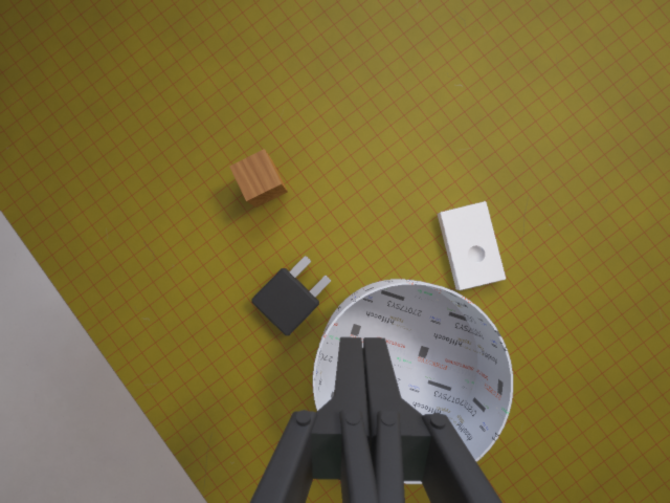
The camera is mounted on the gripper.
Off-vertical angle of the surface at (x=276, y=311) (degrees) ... 90°
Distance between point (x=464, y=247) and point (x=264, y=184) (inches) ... 6.3 in
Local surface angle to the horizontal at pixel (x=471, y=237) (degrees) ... 0°
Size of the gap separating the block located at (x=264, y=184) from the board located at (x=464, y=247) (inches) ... 4.8 in
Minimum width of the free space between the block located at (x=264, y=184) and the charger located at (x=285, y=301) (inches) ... 2.1 in
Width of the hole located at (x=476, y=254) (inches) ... 0.5 in
